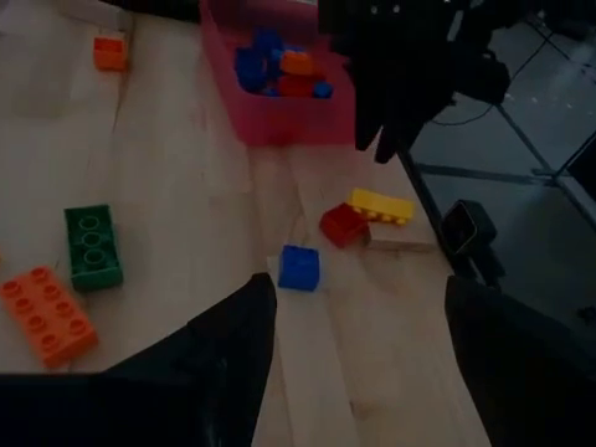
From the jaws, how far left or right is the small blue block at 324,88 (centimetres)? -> It comes to 1.8 cm left.
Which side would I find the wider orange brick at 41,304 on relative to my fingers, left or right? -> Pretty sure it's left.
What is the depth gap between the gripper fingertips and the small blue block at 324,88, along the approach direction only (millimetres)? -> The small blue block at 324,88 is 447 mm ahead.
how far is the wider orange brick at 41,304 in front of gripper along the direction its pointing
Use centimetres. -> It's 12.8 cm.
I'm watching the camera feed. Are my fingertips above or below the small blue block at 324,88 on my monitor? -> The fingertips appear below the small blue block at 324,88 in the picture.
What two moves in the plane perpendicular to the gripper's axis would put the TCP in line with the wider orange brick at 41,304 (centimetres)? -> Go 19.7 cm left and 8.0 cm down.
